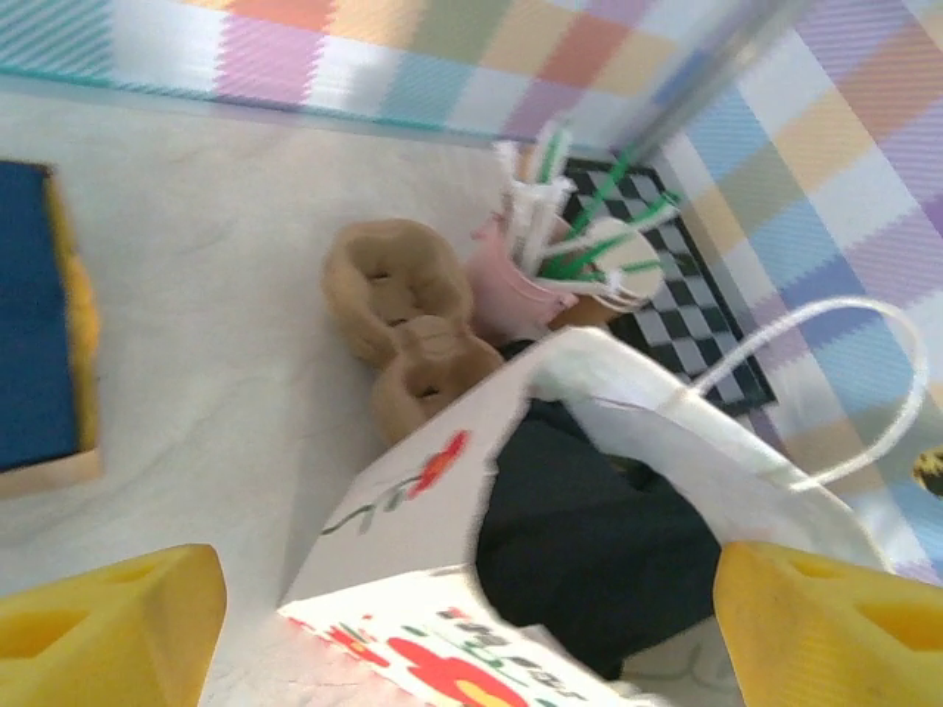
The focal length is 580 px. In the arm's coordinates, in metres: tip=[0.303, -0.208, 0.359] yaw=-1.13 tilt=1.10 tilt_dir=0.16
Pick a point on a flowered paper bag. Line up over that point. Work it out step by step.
Flowered paper bag: at (442, 501)
Spot straight below the gripper: (193, 682)
Error right in the picture ≈ 0.048 m
Error up in the picture ≈ 0.050 m
Picture right, in the arm's axes = (cos(yaw), sin(yaw)) = (cos(-1.13), sin(-1.13)) = (0.427, -0.904)
Picture up, in the arm's axes = (-sin(yaw), cos(yaw)) = (0.904, 0.427)
Move = error right × picture right + error up × picture up = 0.048 × (0.427, -0.904) + 0.050 × (0.904, 0.427) = (0.066, -0.022) m
Target = tip + move = (0.303, -0.208) + (0.066, -0.022) = (0.369, -0.230) m
Length of the move = √(0.066² + (-0.022)²) = 0.070 m
Lined up before the move (within 0.02 m)? 0.070 ≥ 0.02, so no
